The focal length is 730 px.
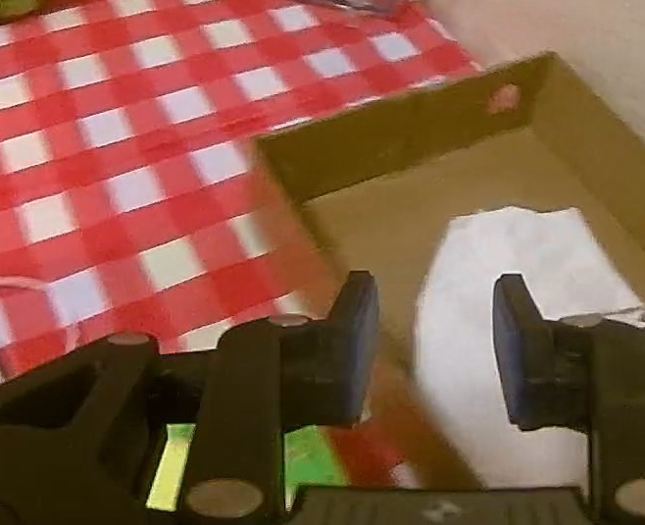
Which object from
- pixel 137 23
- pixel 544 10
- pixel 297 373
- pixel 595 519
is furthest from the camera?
pixel 137 23

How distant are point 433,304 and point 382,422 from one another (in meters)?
0.061

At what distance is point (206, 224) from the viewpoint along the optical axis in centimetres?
39.8

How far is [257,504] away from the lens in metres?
0.068

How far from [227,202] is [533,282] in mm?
173

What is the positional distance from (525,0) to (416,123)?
0.459ft

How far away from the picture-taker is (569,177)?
449mm

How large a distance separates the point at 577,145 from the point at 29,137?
0.340 metres

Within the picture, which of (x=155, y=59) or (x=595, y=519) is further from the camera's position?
(x=155, y=59)

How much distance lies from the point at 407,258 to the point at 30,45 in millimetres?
289

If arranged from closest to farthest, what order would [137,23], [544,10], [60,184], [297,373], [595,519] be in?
1. [595,519]
2. [297,373]
3. [60,184]
4. [544,10]
5. [137,23]

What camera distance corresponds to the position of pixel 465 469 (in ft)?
0.888

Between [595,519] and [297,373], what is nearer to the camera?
[595,519]

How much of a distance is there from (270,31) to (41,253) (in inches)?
9.17

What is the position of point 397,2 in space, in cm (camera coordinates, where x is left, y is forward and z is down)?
(-5.4, 51.6, -19.2)

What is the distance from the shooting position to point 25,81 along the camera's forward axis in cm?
43.9

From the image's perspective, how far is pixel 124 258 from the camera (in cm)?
37.9

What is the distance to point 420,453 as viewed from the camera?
0.308 m

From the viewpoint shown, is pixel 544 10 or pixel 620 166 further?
pixel 544 10

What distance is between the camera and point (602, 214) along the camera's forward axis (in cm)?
43.2

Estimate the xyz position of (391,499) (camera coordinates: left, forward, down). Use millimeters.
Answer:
(-6, 68, 23)

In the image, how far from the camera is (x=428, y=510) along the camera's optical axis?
0.216ft

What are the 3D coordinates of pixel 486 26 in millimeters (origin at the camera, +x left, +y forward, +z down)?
(-119, 505, -172)
